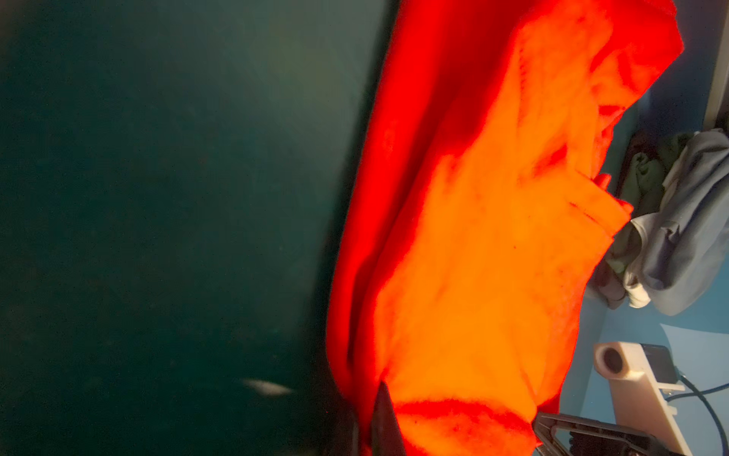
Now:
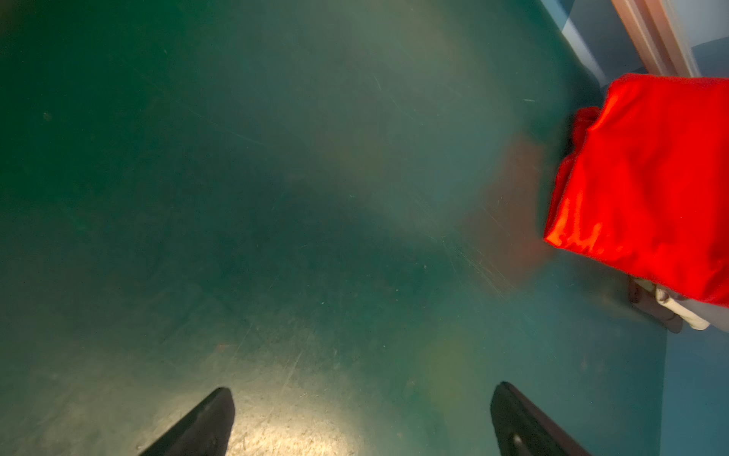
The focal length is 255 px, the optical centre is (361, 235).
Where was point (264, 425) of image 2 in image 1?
out of view
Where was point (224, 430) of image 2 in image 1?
on the gripper
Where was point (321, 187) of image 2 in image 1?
out of view
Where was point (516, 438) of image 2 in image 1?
on the gripper
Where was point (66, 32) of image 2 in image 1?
out of view
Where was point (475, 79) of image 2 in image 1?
out of view
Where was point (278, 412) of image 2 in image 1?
out of view
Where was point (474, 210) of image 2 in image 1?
hidden
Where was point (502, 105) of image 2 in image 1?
out of view
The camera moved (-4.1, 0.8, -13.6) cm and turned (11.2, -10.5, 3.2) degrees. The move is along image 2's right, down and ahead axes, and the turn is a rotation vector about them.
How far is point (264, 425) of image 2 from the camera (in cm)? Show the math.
Same point in image 1: out of view, so can't triangulate
Depth ≈ 15.5 cm
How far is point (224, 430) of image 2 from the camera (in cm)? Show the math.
Same point in image 1: it moves with the camera, so can't triangulate
Depth ≈ 8.4 cm
